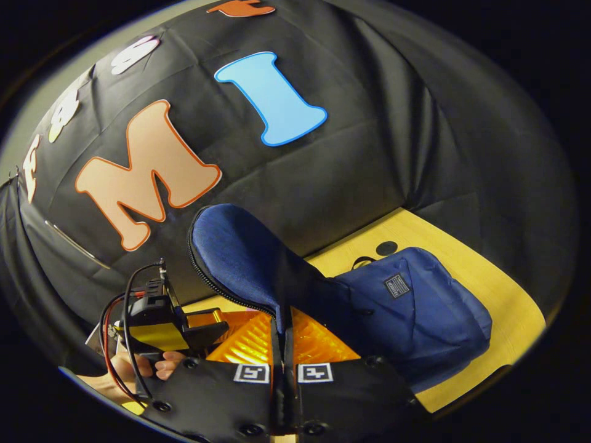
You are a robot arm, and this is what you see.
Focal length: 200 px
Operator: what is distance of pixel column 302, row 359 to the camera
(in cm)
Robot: Estimated at 7.4 cm.
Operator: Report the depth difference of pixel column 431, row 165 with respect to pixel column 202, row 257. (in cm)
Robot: 36.1 cm farther.
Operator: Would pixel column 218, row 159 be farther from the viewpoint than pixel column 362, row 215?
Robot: No
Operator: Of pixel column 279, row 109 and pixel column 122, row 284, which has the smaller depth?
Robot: Closer: pixel column 279, row 109
